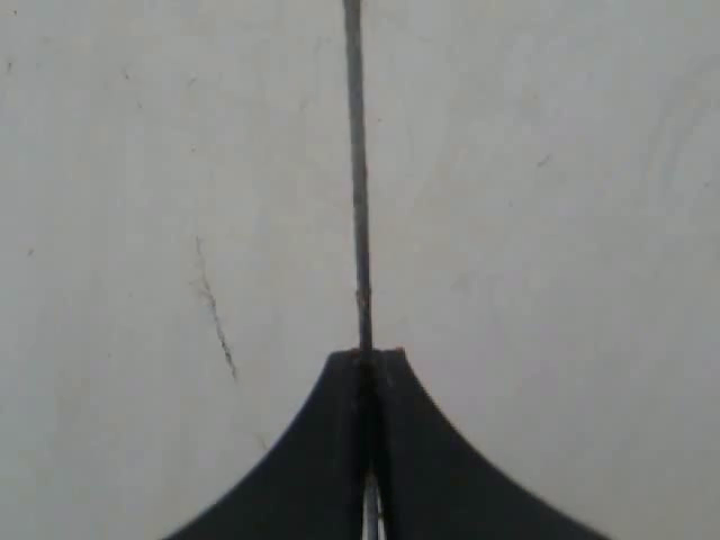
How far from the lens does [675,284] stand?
0.17m

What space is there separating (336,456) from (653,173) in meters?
0.13

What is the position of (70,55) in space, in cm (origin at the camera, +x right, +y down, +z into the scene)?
(-11.5, -7.6, 22.4)

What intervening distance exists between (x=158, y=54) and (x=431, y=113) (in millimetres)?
107

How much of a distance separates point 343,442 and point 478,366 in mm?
126

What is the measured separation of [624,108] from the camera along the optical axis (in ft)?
0.53

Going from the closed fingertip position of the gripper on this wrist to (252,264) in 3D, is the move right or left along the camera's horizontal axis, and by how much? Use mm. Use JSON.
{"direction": "left", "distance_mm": 44}

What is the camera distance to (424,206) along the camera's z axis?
0.19 m

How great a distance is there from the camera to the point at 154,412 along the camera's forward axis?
0.854 feet

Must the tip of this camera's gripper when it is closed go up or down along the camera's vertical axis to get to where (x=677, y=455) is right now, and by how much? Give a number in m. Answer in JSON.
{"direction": "down", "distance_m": 0.036}

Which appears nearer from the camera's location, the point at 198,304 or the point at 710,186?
the point at 710,186

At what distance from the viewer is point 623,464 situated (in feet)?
0.62

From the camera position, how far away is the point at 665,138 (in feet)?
0.52

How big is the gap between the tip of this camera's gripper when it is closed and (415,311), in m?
0.08

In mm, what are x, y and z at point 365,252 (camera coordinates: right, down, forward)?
(3, 3, 202)

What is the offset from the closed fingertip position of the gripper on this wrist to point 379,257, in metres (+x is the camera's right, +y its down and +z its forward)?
(0.006, -0.028, 0.080)

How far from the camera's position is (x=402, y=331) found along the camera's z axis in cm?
20.5

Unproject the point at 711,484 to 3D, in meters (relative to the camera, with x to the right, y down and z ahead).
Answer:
(0.114, 0.077, 0.180)

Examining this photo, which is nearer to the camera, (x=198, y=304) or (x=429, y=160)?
(x=429, y=160)

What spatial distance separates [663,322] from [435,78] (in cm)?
10.3

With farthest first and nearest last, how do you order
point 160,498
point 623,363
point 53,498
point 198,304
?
point 53,498 > point 160,498 > point 198,304 > point 623,363

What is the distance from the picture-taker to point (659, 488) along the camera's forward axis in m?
0.19

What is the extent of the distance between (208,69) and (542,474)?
0.624ft

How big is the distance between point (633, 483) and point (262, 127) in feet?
0.59

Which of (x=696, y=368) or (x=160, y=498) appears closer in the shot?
(x=696, y=368)

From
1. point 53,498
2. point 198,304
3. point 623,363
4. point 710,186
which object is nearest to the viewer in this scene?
point 710,186

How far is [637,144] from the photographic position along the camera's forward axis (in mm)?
162
